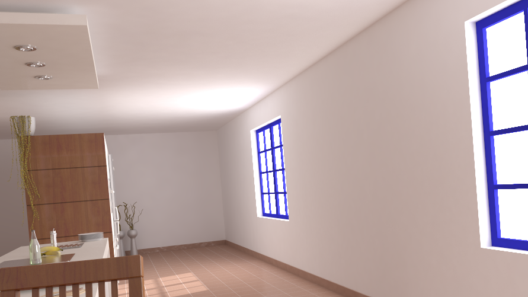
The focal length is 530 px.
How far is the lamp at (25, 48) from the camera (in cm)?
386.0
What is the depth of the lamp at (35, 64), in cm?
433.7
